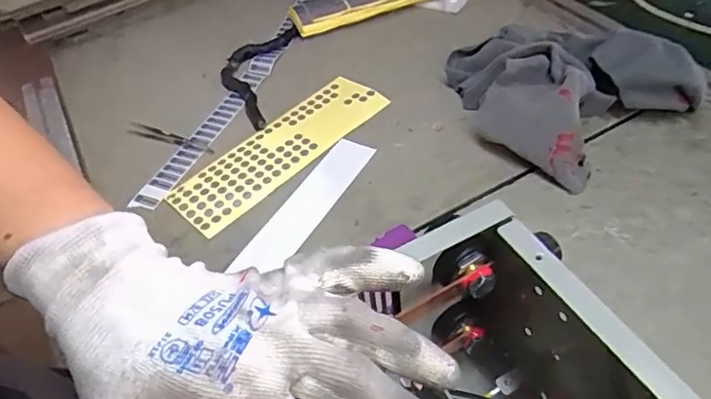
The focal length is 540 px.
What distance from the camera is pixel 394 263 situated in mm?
254

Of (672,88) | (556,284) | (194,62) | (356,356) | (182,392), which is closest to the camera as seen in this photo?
(182,392)

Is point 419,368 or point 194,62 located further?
point 194,62

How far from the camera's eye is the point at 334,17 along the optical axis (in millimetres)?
731

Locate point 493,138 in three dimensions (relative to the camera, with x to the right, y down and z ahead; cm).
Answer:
(14.0, -6.2, 55.2)

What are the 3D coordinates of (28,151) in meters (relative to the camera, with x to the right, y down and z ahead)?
(-0.165, -0.024, 0.275)

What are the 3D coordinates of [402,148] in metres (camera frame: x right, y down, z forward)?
(0.049, -0.053, 0.569)

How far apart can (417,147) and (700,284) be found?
0.279 meters

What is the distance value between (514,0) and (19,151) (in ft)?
2.187

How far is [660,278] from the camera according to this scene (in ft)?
1.446

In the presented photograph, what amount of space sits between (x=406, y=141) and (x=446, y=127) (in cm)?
4.8

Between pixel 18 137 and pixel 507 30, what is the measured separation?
528mm

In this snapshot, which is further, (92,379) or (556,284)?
(556,284)

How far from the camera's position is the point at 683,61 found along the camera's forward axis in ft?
1.787

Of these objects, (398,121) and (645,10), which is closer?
(398,121)

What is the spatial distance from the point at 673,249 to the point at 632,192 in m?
0.069

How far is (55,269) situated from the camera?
228mm

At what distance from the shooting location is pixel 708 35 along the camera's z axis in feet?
2.255

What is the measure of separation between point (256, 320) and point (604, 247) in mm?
362

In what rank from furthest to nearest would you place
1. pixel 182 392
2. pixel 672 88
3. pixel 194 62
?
pixel 194 62 > pixel 672 88 > pixel 182 392

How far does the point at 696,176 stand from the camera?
1.679 ft

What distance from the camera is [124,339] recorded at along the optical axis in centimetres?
21.0

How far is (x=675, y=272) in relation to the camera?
44.4 cm
